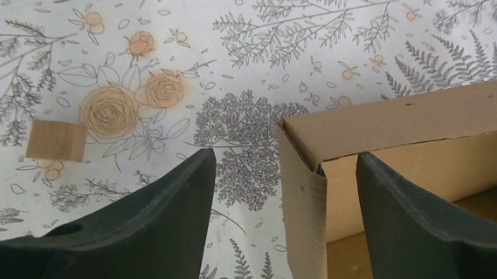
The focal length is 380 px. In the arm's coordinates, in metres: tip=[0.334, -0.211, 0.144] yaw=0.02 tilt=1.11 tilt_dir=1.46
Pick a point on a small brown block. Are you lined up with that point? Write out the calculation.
Small brown block: pixel (56, 137)
Going straight down, the gripper lands at: (244, 175)
Gap right in the image ~ -0.121 m
Gap up in the image ~ 0.020 m
Image right, in the arm's axes = (cos(yaw), sin(yaw)) = (cos(0.02), sin(0.02)) = (1.000, 0.020)
Image up, in the arm's axes = (-sin(yaw), cos(yaw)) = (-0.020, 1.000)
Move = gap right * image right + gap up * image up = -0.121 * (1.000, 0.020) + 0.020 * (-0.020, 1.000) = (-0.121, 0.018) m
New position = tip + move = (0.334, -0.211) + (-0.121, 0.018) = (0.213, -0.193) m
Distance to move = sqrt((-0.121)**2 + 0.018**2) = 0.122 m
Lined up (within 0.02 m)? 0.122 >= 0.02, so no
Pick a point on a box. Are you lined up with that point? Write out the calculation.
Box: pixel (480, 159)
Going straight down, the gripper lands at: (244, 175)
Gap right in the image ~ 0.141 m
Gap up in the image ~ 0.008 m
Image right, in the arm's axes = (cos(yaw), sin(yaw)) = (cos(0.02), sin(0.02)) = (1.000, 0.020)
Image up, in the arm's axes = (-sin(yaw), cos(yaw)) = (-0.020, 1.000)
Move = gap right * image right + gap up * image up = 0.141 * (1.000, 0.020) + 0.008 * (-0.020, 1.000) = (0.141, 0.011) m
New position = tip + move = (0.334, -0.211) + (0.141, 0.011) = (0.475, -0.200) m
Distance to move = sqrt(0.141**2 + 0.011**2) = 0.141 m
Lined up (within 0.02 m)? 0.141 >= 0.02, so no
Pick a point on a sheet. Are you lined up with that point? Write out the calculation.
Sheet: pixel (167, 20)
Going straight down, the gripper lands at: (244, 175)
Gap right in the image ~ -0.064 m
Gap up in the image ~ 0.116 m
Image right, in the arm's axes = (cos(yaw), sin(yaw)) = (cos(0.02), sin(0.02)) = (1.000, 0.020)
Image up, in the arm's axes = (-sin(yaw), cos(yaw)) = (-0.020, 1.000)
Move = gap right * image right + gap up * image up = -0.064 * (1.000, 0.020) + 0.116 * (-0.020, 1.000) = (-0.066, 0.115) m
New position = tip + move = (0.334, -0.211) + (-0.066, 0.115) = (0.268, -0.096) m
Distance to move = sqrt((-0.066)**2 + 0.115**2) = 0.133 m
Lined up (within 0.02 m)? 0.133 >= 0.02, so no
